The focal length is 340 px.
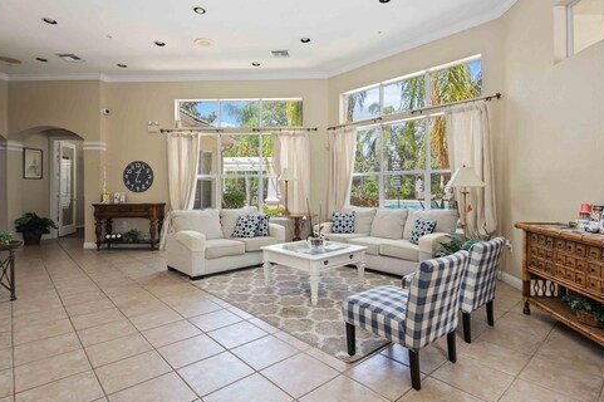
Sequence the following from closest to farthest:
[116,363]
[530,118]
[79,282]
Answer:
[116,363] < [530,118] < [79,282]

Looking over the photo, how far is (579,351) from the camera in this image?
2.55 meters

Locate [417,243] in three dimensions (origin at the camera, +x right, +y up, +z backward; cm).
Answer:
(155, -55, -456)

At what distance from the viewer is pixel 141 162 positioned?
685 centimetres

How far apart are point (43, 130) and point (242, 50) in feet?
15.1

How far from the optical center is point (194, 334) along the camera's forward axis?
2.91 meters

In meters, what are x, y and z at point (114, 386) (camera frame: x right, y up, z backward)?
(-1.15, -1.14, -2.20)

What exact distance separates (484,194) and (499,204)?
250mm

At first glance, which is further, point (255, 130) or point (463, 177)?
point (255, 130)

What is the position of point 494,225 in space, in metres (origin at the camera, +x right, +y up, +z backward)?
(2.40, -0.30, -4.23)

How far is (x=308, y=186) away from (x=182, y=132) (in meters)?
2.64

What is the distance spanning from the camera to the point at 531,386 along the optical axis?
6.97 feet

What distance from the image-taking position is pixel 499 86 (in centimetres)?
426

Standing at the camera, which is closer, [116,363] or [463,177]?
[116,363]

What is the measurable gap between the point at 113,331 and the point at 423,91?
16.5 ft

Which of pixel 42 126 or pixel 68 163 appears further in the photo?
pixel 68 163

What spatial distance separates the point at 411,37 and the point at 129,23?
4.01 meters

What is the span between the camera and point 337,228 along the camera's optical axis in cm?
557

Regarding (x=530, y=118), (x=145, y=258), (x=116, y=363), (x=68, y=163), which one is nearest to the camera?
(x=116, y=363)

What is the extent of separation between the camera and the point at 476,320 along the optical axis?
3.14 metres

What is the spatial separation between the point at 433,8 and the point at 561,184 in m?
2.59

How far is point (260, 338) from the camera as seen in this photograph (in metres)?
2.83

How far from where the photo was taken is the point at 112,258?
585 cm
